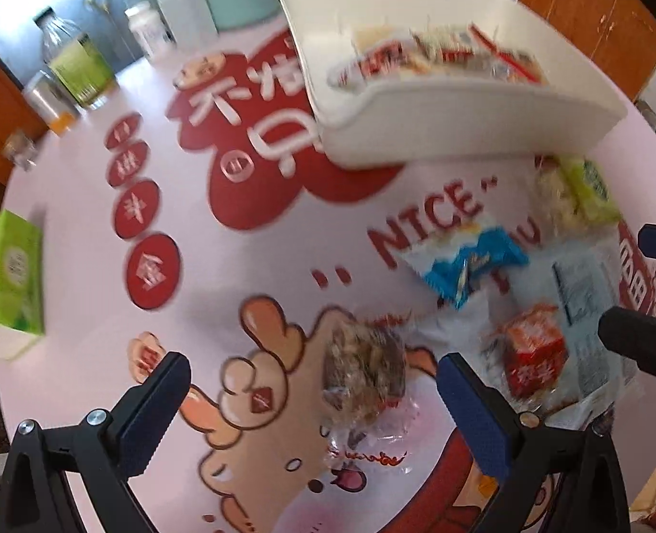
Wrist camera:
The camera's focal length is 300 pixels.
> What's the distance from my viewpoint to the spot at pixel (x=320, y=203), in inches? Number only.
8.0
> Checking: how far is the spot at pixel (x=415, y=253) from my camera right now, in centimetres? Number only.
17.6
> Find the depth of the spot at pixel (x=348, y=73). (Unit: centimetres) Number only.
21.5
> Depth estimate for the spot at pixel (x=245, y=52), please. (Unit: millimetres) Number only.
287
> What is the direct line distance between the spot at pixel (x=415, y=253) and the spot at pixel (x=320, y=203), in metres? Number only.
0.074
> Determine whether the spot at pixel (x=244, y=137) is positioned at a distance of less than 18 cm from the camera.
Nope.
